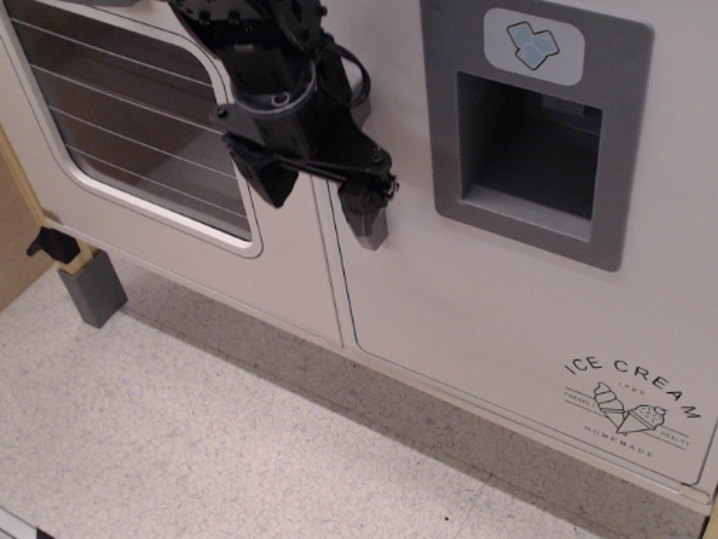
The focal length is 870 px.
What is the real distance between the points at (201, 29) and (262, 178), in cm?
11.9
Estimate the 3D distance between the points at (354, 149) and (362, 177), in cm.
1.5
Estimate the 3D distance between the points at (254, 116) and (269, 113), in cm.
0.8
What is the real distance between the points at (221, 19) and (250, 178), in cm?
15.0
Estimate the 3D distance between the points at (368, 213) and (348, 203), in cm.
1.2
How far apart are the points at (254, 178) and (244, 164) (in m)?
0.013
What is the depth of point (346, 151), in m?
0.430
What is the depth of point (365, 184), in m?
0.437
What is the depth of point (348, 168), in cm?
42.6
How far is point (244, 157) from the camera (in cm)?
45.5
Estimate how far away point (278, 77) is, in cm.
37.8
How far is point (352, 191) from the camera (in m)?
0.437
